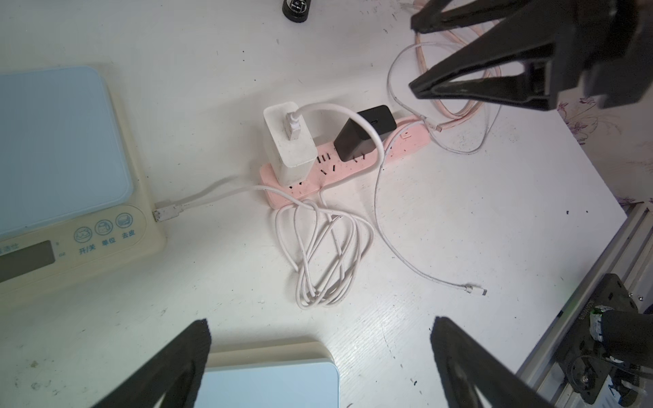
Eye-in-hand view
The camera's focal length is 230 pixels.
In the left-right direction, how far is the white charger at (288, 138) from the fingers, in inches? Left 1.1 inches.
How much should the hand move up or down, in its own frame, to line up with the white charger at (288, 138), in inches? Up 1.8 inches.
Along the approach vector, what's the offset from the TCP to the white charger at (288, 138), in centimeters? Approximately 13.1 centimeters.
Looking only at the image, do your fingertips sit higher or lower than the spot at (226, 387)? Higher.
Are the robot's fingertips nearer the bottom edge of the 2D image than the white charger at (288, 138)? Yes.
